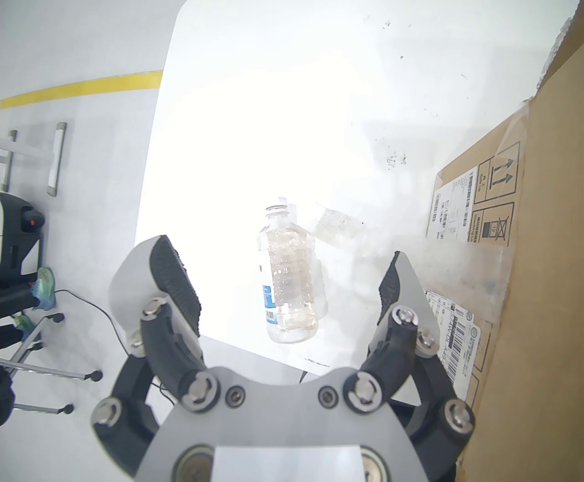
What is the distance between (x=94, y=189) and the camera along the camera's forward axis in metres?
1.206

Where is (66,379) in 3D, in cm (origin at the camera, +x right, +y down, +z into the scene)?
(-140.5, 88.1, 127.0)

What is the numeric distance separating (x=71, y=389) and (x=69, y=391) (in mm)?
31

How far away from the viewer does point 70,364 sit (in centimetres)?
125.9

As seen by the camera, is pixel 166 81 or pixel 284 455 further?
pixel 166 81

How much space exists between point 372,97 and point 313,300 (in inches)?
11.19

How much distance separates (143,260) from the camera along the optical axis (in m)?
0.093

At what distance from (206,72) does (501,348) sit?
1.615ft

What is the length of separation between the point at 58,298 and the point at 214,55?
1748 mm

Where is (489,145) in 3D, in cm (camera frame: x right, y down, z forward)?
(15.5, -7.4, 15.3)

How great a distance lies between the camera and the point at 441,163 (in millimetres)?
264

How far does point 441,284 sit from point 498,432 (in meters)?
0.119

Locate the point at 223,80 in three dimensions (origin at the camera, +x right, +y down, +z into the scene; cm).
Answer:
(-9.9, -26.5, 34.4)

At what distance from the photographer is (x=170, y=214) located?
37.4 centimetres

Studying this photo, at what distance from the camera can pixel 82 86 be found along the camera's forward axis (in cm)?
124.4

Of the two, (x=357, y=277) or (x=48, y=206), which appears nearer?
(x=357, y=277)

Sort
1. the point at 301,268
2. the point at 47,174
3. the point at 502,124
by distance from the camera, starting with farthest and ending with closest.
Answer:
the point at 47,174 > the point at 301,268 > the point at 502,124

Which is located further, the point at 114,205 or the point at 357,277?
the point at 114,205

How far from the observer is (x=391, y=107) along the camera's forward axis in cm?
28.0

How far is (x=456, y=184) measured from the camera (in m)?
0.204

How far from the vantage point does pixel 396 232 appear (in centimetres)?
28.2

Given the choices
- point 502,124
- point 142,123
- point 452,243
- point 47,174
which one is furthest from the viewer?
point 47,174

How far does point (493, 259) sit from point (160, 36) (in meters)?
1.704
